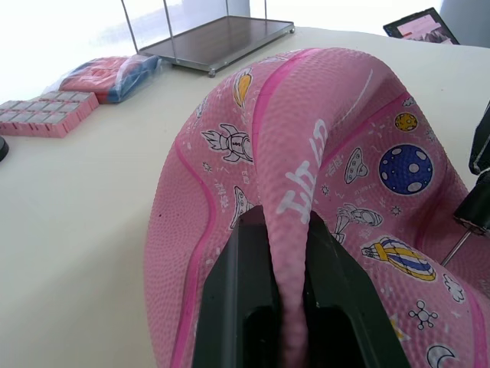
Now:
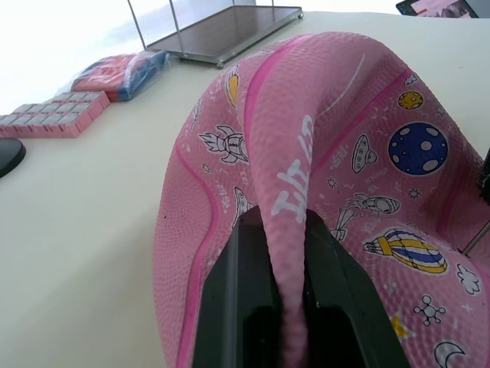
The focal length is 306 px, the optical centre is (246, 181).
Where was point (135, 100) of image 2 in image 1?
[125, 104]
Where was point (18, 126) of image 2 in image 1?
[2, 123]
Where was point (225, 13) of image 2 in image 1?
[219, 22]
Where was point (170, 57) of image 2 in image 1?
[162, 62]
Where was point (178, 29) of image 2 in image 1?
[172, 35]
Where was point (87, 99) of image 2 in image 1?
[76, 99]
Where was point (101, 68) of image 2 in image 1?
[92, 69]
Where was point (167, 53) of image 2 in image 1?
[159, 58]
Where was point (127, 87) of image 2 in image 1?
[118, 89]
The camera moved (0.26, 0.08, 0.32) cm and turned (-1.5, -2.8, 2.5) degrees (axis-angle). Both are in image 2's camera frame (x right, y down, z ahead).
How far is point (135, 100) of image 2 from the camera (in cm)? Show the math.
Same point in image 1: (125, 104)
Lens distortion: small
Without the rotation = (125, 104) rotated by (1.5, 2.8, -2.5) degrees = (138, 102)
Disparity in x = 138 - 135 = 3 px, too small to triangulate
Estimated depth ≈ 44.2 cm
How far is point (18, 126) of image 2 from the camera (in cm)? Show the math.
Same point in image 1: (2, 123)
Lens distortion: small
Without the rotation = (2, 123) rotated by (1.5, 2.8, -2.5) degrees = (22, 127)
Disparity in x = 22 - 18 = 4 px, too small to triangulate
Estimated depth ≈ 38.8 cm
